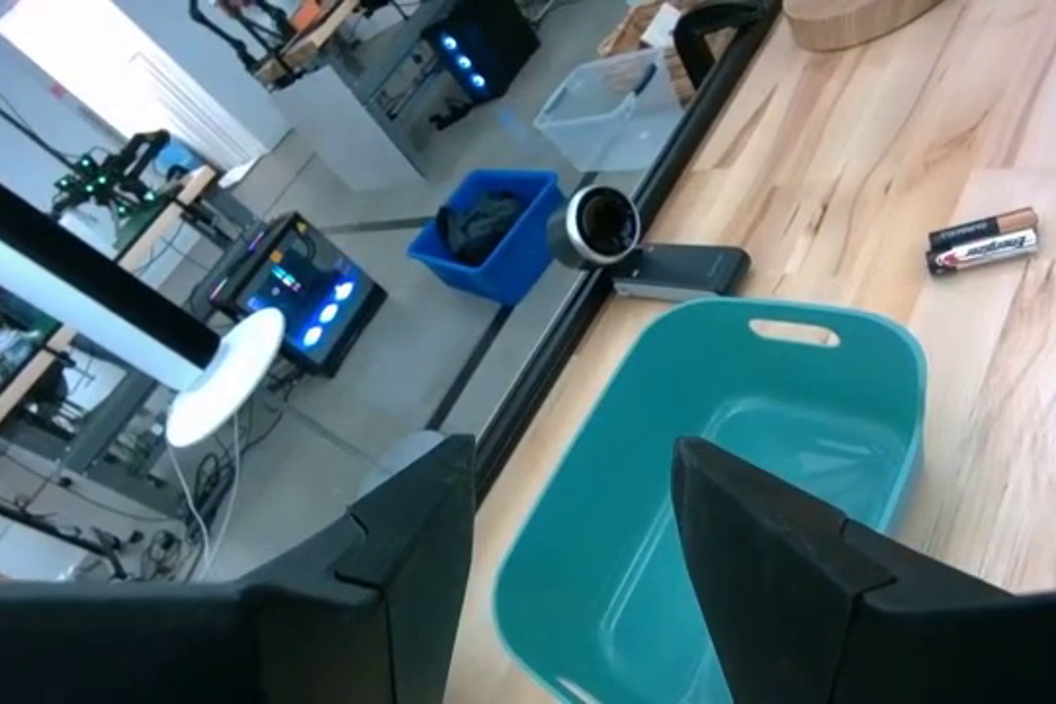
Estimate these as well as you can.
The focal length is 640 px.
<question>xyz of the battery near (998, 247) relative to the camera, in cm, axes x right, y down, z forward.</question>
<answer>(25.6, -6.0, 33.6)</answer>
